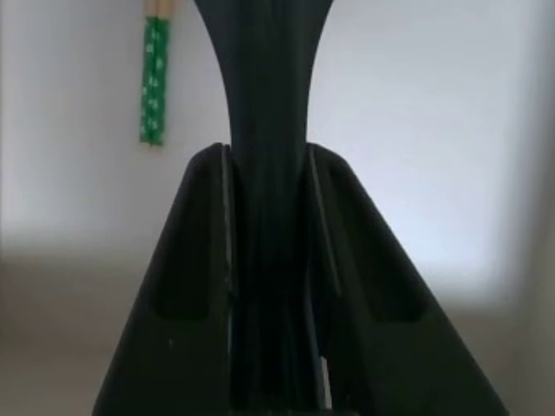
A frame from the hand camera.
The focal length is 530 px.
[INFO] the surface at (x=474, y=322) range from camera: 36.0 centimeters
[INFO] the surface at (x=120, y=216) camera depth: 33.1 centimeters
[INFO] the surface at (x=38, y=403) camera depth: 28.8 centimeters
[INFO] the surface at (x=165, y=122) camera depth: 31.4 centimeters
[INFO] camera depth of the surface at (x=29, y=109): 30.4 centimeters
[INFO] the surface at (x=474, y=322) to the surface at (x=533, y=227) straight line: 7.4 centimeters
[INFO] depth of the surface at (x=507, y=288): 34.8 centimeters
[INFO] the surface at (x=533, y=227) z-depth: 33.1 centimeters
